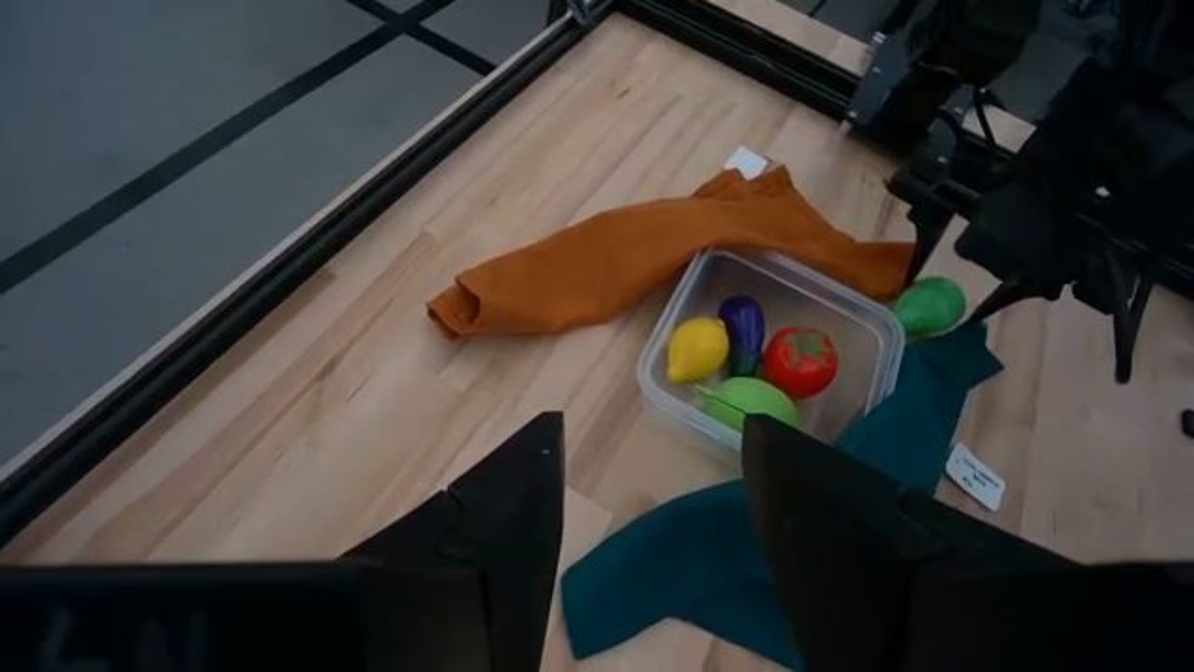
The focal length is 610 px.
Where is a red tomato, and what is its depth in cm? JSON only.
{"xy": [803, 353], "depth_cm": 45.8}
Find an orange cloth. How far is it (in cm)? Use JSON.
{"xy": [556, 286], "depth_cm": 49.6}
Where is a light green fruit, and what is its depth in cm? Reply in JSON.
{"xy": [743, 398], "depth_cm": 43.2}
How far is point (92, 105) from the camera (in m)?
1.666
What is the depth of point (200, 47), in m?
1.863
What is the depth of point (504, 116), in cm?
61.2
